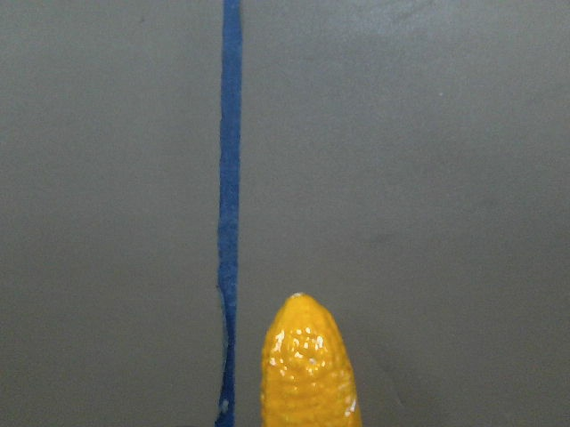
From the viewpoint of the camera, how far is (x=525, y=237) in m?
0.181

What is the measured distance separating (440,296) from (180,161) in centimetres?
13.7

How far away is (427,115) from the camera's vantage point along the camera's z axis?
18.7 cm

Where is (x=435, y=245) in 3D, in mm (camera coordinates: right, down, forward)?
(67, 15, 186)

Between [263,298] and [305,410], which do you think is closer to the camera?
[305,410]

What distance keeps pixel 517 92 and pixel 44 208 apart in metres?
0.233

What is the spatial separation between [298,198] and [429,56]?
8.8cm

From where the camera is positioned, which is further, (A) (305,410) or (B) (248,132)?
(B) (248,132)

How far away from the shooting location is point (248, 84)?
198mm

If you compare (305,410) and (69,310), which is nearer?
(305,410)

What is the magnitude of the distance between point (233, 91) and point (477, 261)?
0.451 ft

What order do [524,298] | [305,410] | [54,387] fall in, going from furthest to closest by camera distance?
[54,387] → [524,298] → [305,410]

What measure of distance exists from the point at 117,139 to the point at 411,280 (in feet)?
0.517

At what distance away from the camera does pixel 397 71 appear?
0.189 m

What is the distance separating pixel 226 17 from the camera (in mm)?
200

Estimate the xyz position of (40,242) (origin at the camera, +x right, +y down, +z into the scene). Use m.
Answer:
(-0.125, 0.015, 0.209)

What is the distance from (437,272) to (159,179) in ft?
0.453

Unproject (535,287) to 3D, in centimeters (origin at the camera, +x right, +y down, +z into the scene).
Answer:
(10.9, 3.3, 18.0)

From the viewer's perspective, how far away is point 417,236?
0.187 metres

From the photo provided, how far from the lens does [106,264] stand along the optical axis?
0.204 meters

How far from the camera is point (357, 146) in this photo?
19.1cm

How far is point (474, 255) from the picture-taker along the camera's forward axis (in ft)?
0.602

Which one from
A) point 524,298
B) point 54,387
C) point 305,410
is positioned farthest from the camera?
point 54,387
